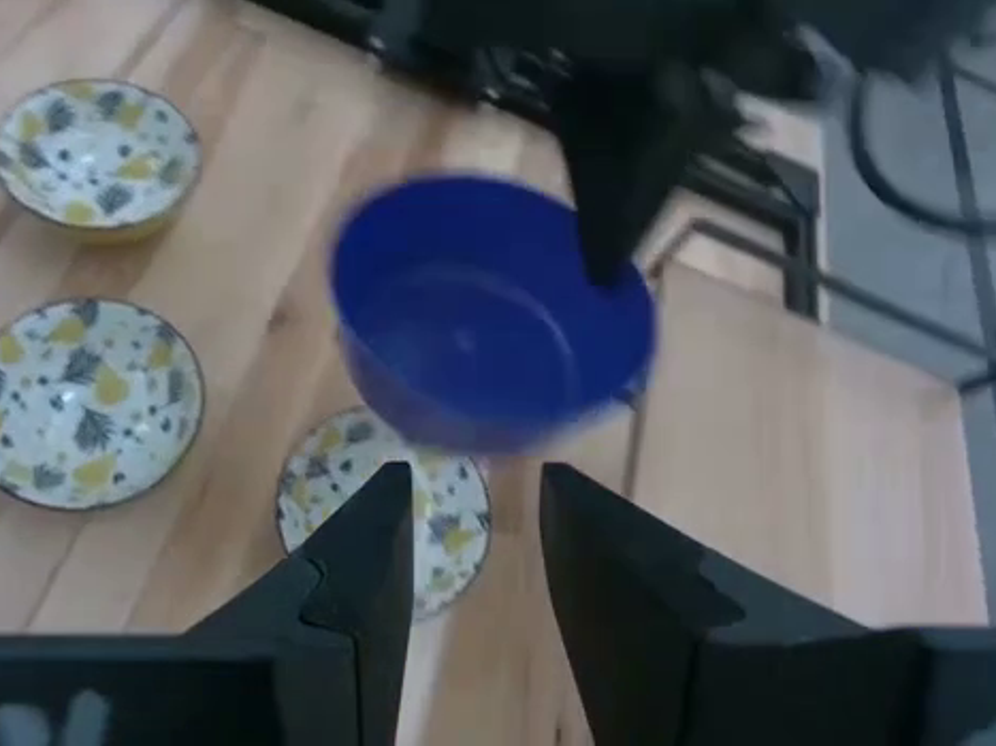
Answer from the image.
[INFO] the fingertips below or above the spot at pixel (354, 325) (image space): below
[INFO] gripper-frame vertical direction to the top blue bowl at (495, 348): down
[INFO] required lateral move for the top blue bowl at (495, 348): right
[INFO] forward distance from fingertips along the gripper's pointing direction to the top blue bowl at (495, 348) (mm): 157
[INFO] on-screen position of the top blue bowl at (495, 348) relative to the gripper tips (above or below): above
